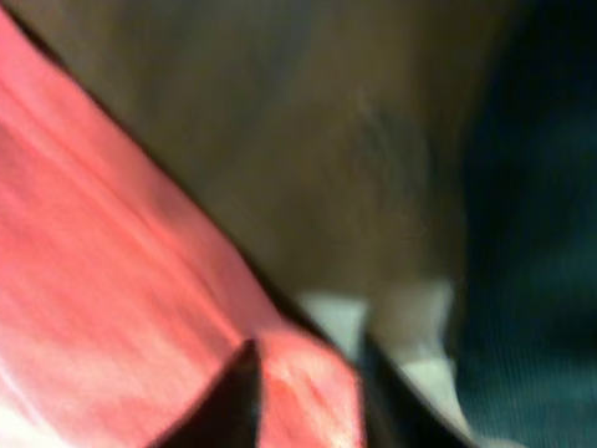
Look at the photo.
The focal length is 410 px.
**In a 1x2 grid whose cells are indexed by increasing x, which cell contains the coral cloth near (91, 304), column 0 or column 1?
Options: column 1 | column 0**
column 0

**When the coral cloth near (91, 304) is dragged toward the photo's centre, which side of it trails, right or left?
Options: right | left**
left

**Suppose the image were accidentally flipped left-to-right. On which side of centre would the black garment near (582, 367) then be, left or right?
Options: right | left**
left

